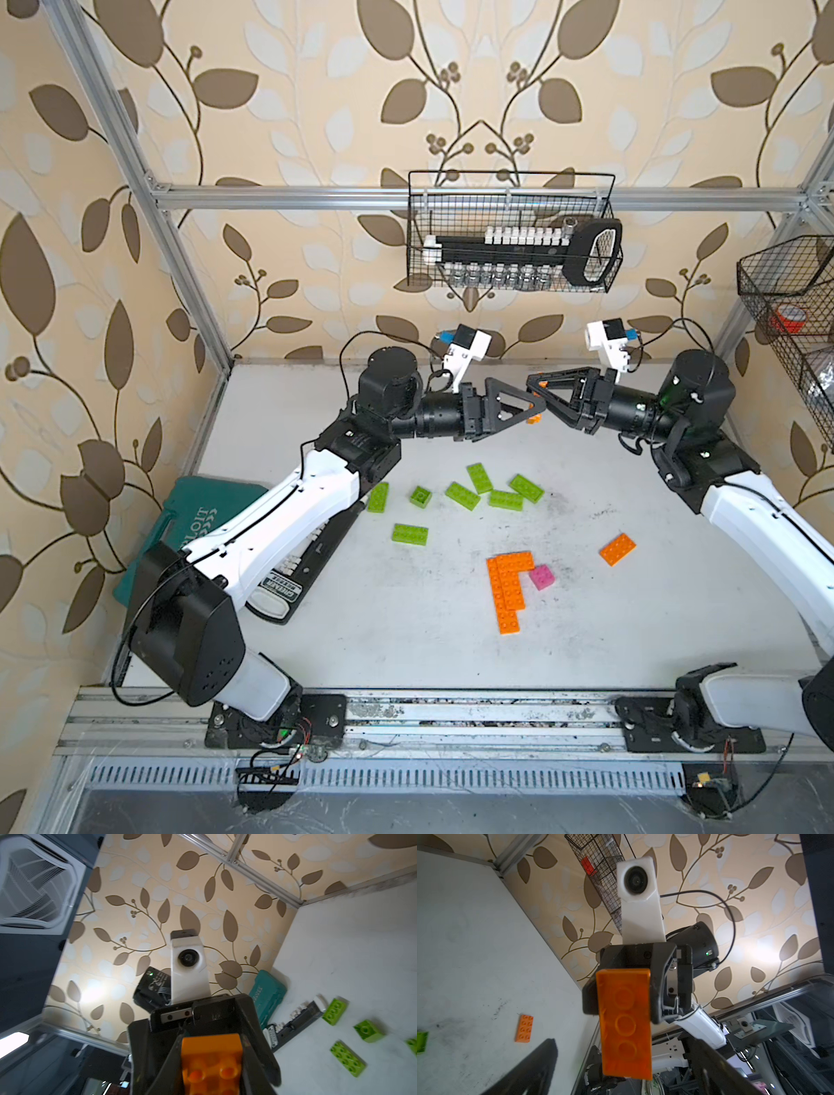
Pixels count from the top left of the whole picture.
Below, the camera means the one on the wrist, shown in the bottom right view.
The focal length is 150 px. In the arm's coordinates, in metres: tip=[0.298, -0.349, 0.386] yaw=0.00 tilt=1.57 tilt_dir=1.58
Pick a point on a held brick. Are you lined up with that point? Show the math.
Held brick: at (626, 1025)
Where the gripper would land if it went straight down: (624, 1046)
Offset right in the picture ≈ -0.009 m
Offset up in the picture ≈ 0.006 m
Picture right, in the arm's axes = (cos(yaw), sin(yaw)) = (cos(0.00), sin(0.00)) = (1.000, 0.000)
Picture up, in the arm's axes = (-sin(yaw), cos(yaw)) = (0.000, 1.000)
Move = offset right × picture right + offset up × picture up = -0.009 × (1.000, 0.000) + 0.006 × (0.000, 1.000) = (-0.009, 0.006) m
Goal = tip + move = (0.298, -0.349) + (-0.009, 0.006) = (0.289, -0.343) m
Distance to move = √((-0.009)² + 0.006²) = 0.011 m
Lined up (within 0.02 m)? 0.011 < 0.02, so yes
